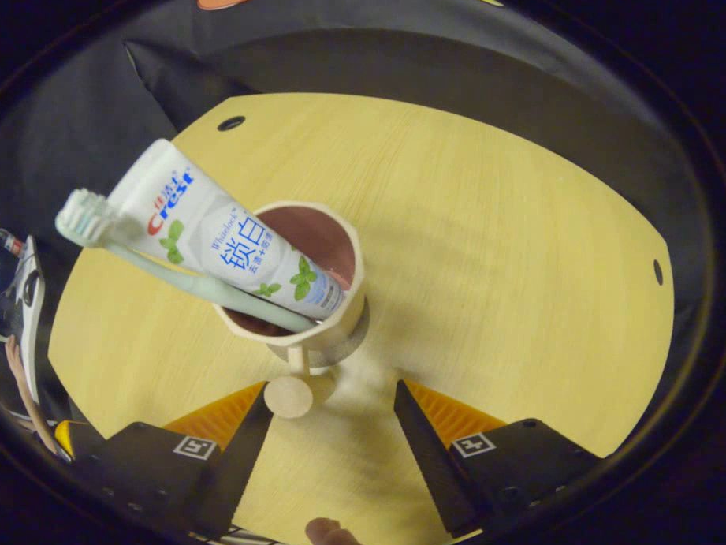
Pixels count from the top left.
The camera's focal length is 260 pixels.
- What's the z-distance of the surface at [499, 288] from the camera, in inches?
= 8.6
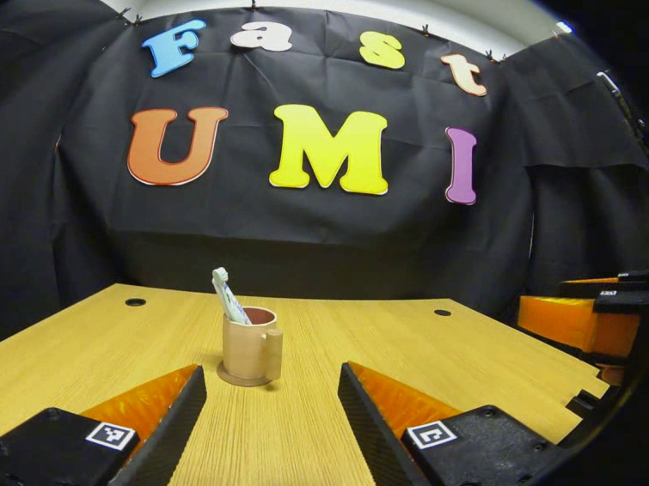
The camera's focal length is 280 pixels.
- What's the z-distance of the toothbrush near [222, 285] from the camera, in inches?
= 12.8
